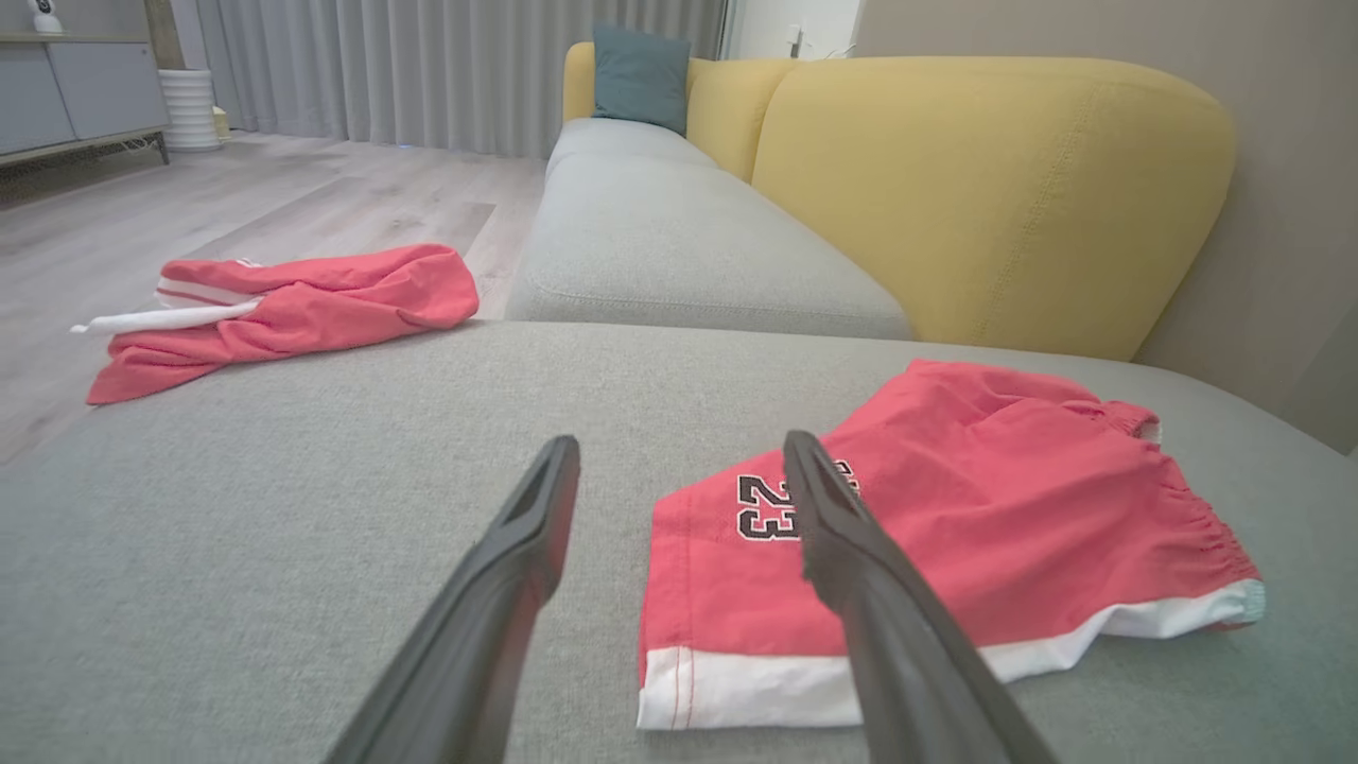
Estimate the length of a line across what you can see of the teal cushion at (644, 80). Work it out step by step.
Real size ≈ 43.4 cm
Endpoints: (595, 71), (684, 88)
Size in the image = √((684 − 595)² + (88 − 71)²) = 91 px
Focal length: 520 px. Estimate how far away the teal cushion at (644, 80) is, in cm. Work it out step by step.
Distance = focal length × real size ÷ size in the image = 520 × 43.4 ÷ 91 = 248.0 cm
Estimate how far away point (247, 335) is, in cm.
35.0
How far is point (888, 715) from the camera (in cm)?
6.1
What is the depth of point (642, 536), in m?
0.251
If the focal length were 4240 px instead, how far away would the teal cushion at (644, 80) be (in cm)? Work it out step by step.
Distance = focal length × real size ÷ size in the image = 4240 × 43.4 ÷ 91 = 2022.2 cm
